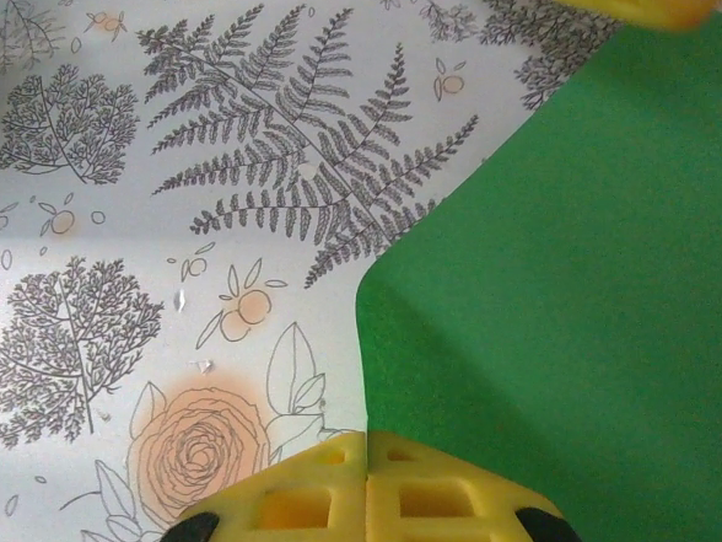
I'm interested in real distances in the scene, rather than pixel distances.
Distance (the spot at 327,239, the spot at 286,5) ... 11 centimeters
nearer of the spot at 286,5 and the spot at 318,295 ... the spot at 318,295
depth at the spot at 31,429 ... 14 centimeters
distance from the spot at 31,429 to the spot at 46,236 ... 7 centimeters
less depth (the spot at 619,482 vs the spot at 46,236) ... the spot at 619,482
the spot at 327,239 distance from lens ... 15 centimeters
